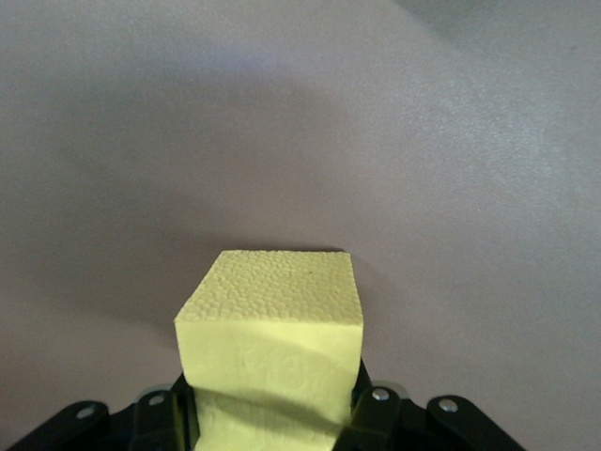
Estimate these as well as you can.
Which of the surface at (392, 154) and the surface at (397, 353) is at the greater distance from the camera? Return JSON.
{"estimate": "surface at (397, 353)"}
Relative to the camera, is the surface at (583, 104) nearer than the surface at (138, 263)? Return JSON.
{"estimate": true}
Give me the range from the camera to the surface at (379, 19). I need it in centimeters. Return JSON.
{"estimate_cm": 14.0}
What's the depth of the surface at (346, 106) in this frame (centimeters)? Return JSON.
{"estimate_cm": 15.0}
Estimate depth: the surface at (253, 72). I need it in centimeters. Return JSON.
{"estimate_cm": 14.8}
